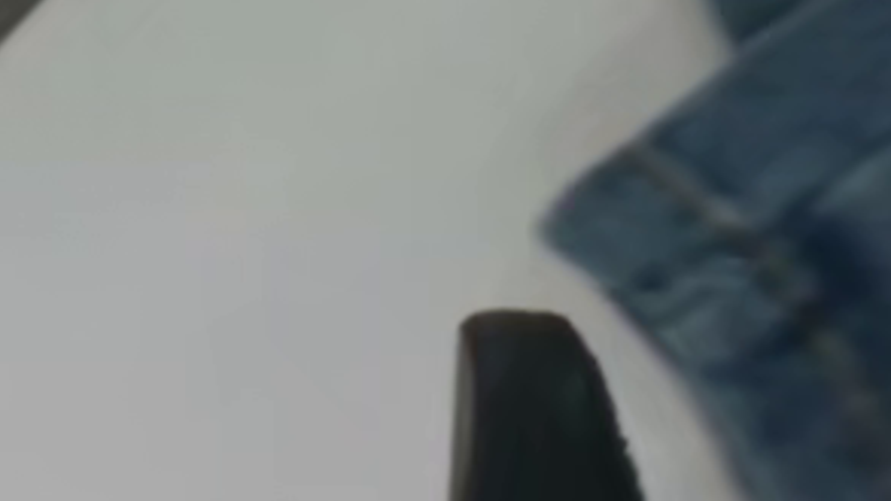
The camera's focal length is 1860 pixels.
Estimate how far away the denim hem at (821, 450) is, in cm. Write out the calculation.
Actual span ≈ 2.2 cm
Edges: (751, 497), (883, 410)
Span in the image = sqrt((883 - 751)^2 + (497 - 410)^2) = 158 px
Distance = focal length * actual span / span in the image = 1860 * 2.2 / 158 = 25.9 cm
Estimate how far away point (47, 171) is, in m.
0.325
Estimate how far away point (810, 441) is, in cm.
25.8
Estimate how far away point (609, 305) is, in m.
0.274
